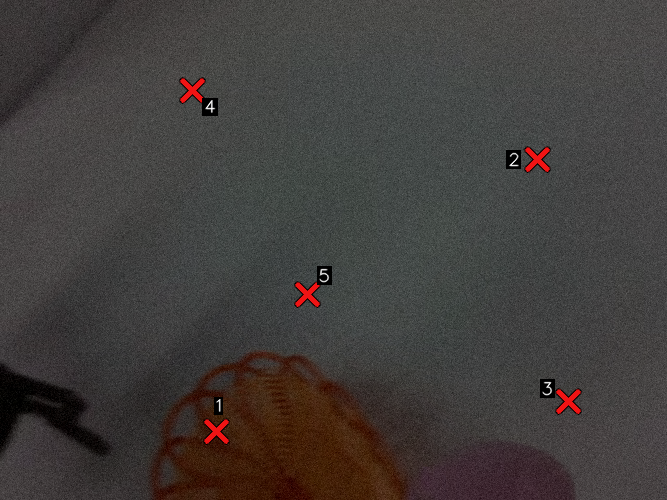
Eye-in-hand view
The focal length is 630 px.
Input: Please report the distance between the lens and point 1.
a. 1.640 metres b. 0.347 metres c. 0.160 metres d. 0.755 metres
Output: b. 0.347 metres
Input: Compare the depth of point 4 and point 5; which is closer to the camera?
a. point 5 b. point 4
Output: a. point 5
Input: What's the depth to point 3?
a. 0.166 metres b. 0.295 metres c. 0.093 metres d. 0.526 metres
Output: b. 0.295 metres
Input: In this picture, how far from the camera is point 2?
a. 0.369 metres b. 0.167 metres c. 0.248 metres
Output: a. 0.369 metres
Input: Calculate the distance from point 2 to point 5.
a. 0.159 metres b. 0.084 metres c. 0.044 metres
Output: a. 0.159 metres
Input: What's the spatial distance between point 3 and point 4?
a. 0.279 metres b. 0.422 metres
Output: b. 0.422 metres
